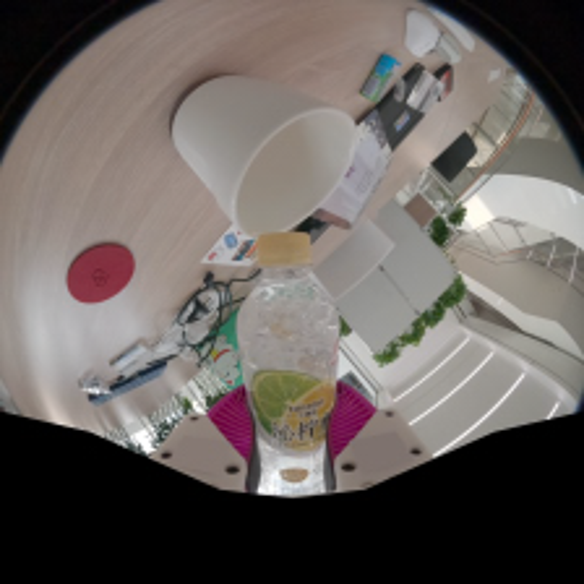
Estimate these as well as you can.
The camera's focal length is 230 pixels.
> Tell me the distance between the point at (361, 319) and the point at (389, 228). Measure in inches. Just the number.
48.4
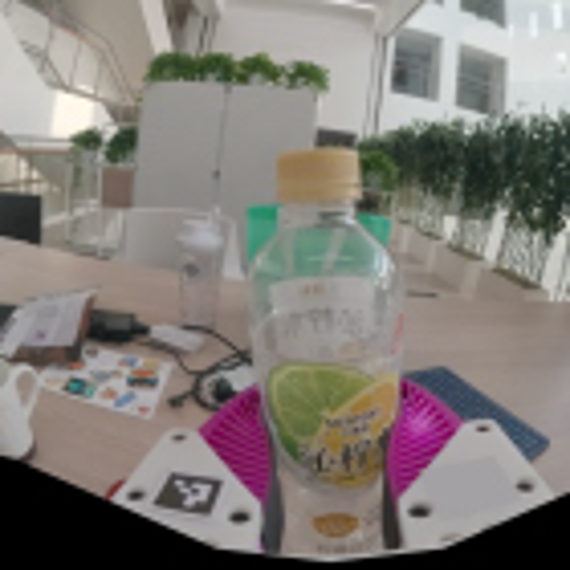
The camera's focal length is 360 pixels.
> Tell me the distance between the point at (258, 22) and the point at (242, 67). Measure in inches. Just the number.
202.3
